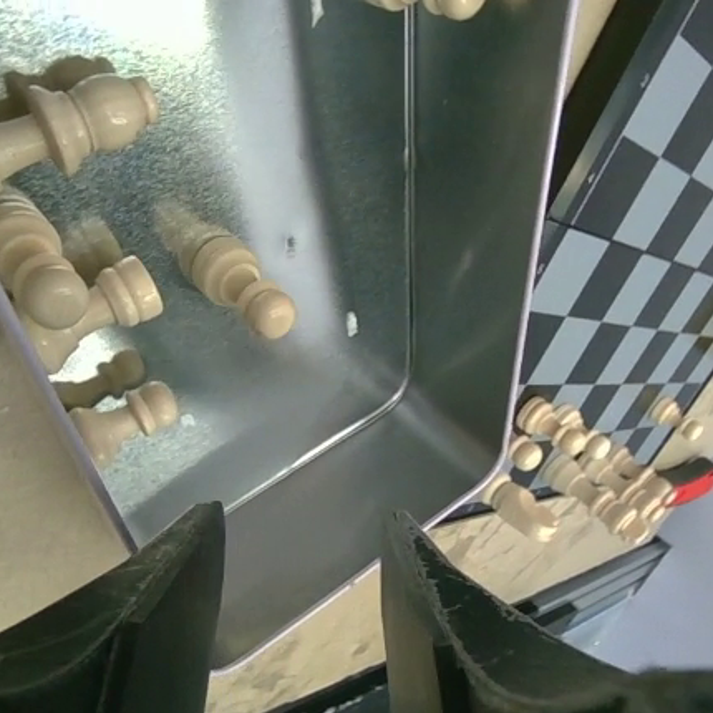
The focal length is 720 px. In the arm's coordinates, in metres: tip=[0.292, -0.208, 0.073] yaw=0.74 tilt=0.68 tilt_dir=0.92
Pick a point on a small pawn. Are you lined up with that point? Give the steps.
Small pawn: at (145, 415)
Spot straight below the gripper: (174, 386)
Error right in the image: about -0.010 m
Error up in the image: about -0.002 m
Image right, in the arm's axes = (cos(yaw), sin(yaw)) = (cos(0.74), sin(0.74)) = (0.738, 0.674)
Image up, in the arm's axes = (-sin(yaw), cos(yaw)) = (-0.674, 0.738)
Move = error right * image right + error up * image up = -0.010 * (0.738, 0.674) + (-0.002) * (-0.674, 0.738) = (-0.006, -0.008) m
Target = tip + move = (0.292, -0.208) + (-0.006, -0.008) = (0.286, -0.216) m
Distance to move = sqrt((-0.006)^2 + (-0.008)^2) = 0.010 m
Lined up (within 0.02 m)? 0.010 < 0.02, so yes
